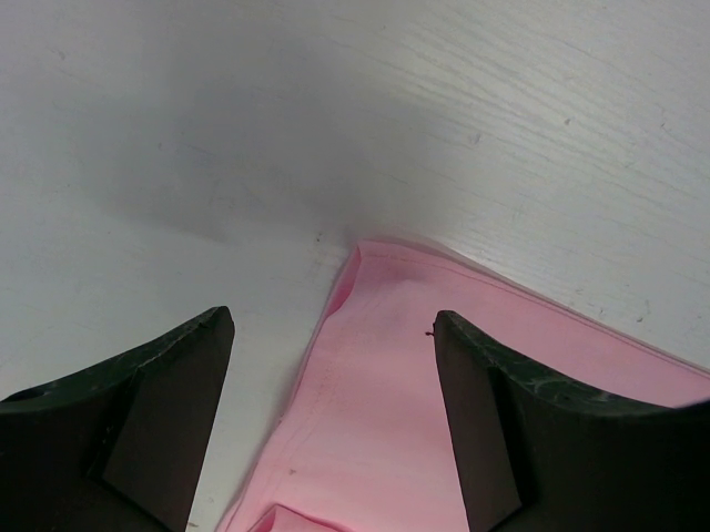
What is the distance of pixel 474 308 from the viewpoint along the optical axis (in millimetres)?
186

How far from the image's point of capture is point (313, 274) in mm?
182

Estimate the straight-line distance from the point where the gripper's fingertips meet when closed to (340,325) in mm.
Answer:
44

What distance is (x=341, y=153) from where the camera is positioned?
15.8cm

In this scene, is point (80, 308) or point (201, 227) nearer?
point (201, 227)

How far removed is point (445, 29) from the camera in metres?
0.14

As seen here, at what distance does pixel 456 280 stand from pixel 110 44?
0.15 meters

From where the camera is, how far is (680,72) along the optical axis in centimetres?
14.1

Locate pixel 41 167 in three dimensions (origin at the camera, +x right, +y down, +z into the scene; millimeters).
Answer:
(-117, -39, 165)

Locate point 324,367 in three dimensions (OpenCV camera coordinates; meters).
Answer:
(-0.010, 0.045, 0.204)

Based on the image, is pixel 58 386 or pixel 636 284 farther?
pixel 636 284

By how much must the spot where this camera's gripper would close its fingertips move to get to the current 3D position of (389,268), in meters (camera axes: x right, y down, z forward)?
(0.023, -0.017, 0.029)

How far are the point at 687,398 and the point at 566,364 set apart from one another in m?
0.06

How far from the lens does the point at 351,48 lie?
0.14 metres

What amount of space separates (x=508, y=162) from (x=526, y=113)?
0.02 metres

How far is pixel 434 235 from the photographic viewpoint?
171mm

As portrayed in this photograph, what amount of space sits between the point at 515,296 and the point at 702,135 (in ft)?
0.28

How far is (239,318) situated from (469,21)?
0.14 metres

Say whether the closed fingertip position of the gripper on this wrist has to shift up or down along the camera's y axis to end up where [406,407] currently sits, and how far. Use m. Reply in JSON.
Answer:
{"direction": "down", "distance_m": 0.050}

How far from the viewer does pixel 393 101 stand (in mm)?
149

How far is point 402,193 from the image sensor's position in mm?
164

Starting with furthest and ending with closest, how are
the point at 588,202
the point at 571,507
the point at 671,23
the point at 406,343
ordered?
1. the point at 406,343
2. the point at 588,202
3. the point at 671,23
4. the point at 571,507

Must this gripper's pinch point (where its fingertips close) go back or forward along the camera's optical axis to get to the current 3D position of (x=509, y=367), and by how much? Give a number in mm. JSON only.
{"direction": "back", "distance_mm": 57}

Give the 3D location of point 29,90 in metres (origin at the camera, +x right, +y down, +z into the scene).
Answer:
(-0.112, -0.064, 0.153)

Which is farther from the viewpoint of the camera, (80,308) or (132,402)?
(80,308)

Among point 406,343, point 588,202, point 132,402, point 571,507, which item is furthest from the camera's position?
point 406,343

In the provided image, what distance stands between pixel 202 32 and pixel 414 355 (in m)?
0.15
